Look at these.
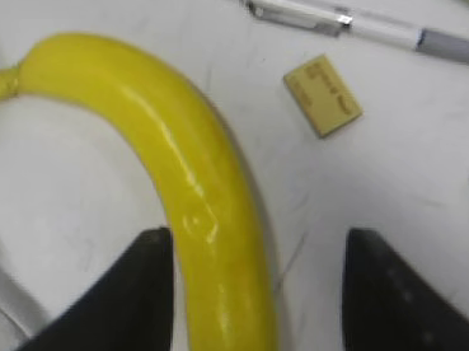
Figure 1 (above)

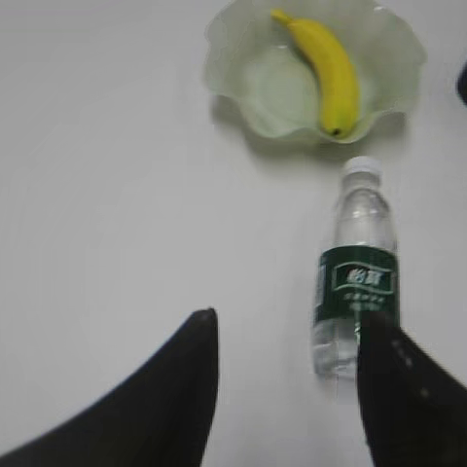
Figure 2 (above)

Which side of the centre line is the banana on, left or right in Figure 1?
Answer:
left
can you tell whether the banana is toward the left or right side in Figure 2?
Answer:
right
